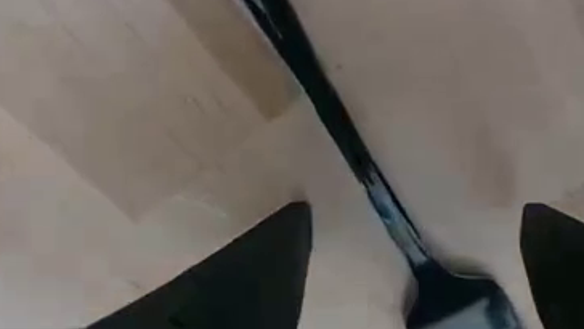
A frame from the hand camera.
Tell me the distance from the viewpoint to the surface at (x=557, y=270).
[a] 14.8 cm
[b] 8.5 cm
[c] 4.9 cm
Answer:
[b] 8.5 cm
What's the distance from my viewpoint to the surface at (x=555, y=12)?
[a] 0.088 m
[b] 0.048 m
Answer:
[a] 0.088 m
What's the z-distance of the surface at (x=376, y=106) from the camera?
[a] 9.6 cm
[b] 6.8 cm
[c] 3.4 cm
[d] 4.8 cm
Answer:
[a] 9.6 cm
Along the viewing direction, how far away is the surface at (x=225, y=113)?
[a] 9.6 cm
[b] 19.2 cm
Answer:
[a] 9.6 cm
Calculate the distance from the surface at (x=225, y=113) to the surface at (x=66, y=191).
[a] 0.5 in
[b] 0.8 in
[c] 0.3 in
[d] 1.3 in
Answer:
[d] 1.3 in
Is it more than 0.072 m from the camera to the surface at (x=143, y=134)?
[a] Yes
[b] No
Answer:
[a] Yes
